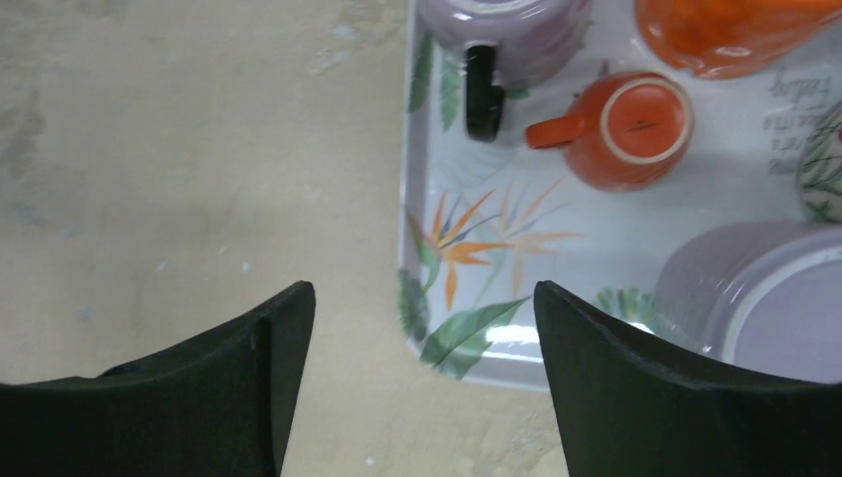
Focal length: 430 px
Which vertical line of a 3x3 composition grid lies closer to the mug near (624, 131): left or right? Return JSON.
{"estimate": "right"}
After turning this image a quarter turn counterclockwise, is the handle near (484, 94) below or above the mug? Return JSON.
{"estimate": "below"}
